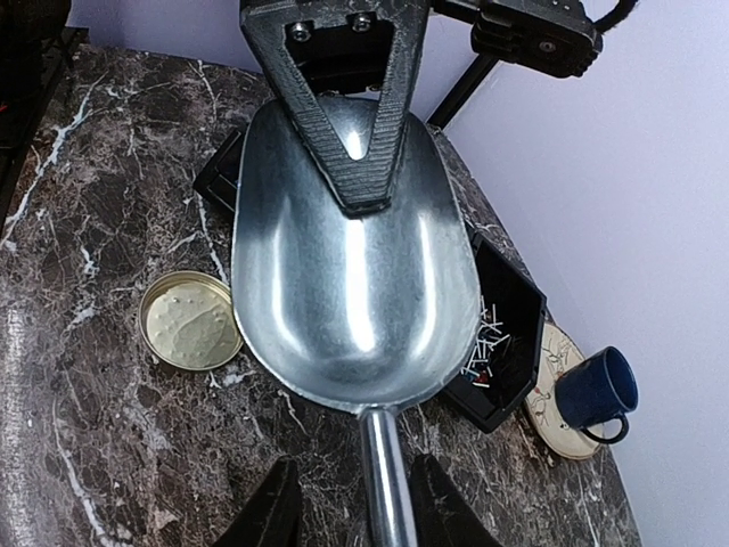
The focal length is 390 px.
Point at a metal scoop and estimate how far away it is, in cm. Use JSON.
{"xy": [358, 308], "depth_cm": 10.2}
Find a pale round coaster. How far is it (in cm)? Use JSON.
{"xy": [560, 353], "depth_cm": 50.4}
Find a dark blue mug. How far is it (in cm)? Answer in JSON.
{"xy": [596, 393], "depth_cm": 38.8}
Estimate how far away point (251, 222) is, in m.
0.097
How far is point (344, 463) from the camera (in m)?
0.282
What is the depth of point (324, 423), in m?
0.295
